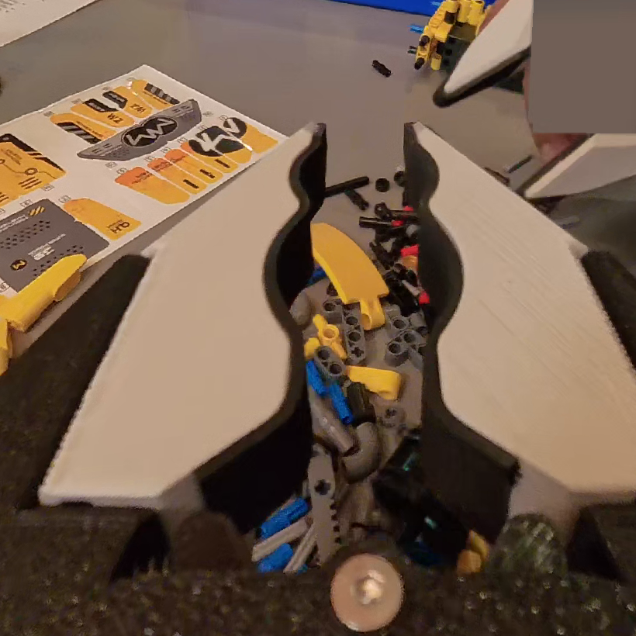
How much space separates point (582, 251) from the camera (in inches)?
3.67

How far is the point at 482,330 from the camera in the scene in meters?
0.082

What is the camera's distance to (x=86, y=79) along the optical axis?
15.20 inches

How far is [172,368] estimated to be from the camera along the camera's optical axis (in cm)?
8.1

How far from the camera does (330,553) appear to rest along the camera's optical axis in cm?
19.3

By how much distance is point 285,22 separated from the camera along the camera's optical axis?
447 millimetres

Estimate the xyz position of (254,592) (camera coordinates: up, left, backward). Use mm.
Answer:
(-22, 5, -58)

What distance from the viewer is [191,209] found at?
1.014ft

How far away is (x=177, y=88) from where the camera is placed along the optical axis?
0.381 meters

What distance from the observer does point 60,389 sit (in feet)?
0.261
